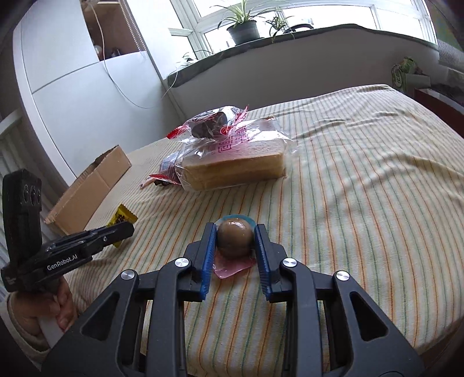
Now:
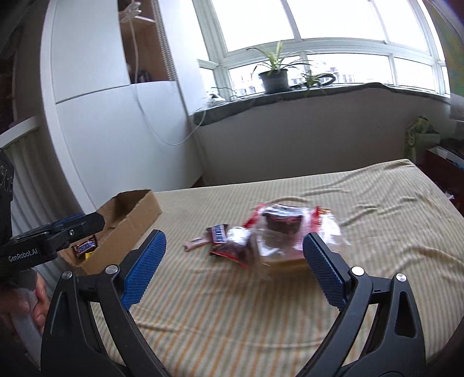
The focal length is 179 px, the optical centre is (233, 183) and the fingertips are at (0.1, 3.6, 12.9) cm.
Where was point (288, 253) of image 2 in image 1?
[208, 157]
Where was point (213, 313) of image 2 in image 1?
[145, 238]
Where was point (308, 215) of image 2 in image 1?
[232, 114]
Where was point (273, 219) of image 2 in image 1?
[194, 123]
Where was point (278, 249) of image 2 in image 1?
[196, 152]
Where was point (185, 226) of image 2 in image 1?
[147, 169]
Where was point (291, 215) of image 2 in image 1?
[206, 113]
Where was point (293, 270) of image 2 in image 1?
[223, 180]
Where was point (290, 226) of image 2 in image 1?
[210, 126]
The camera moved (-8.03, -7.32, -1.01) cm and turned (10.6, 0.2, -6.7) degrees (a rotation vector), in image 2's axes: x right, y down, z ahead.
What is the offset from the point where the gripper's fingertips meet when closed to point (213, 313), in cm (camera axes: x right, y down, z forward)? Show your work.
Same point in image 1: (145, 238)
Lens distortion: too large to triangulate
Estimated depth ≈ 16.7 cm
Right of the camera ≈ -2.3 cm
Down from the camera ≈ 15.1 cm
From the fingertips = (right, down, depth) − fingertips = (-2.3, 15.1, 16.7) − (0.1, 3.6, 12.9) = (-2.4, 11.5, 3.8) cm
Between the fingers? no
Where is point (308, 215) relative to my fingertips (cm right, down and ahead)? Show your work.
Same point in image 1: (232, 114)
Lens distortion: too large to triangulate
Estimated depth ≈ 18.3 cm
Right of the camera ≈ 8.3 cm
Down from the camera ≈ 3.6 cm
From the fingertips = (right, down, depth) − fingertips = (8.3, 3.6, 18.3) − (0.1, 3.6, 12.9) = (8.2, 0.0, 5.4) cm
Between the fingers? no
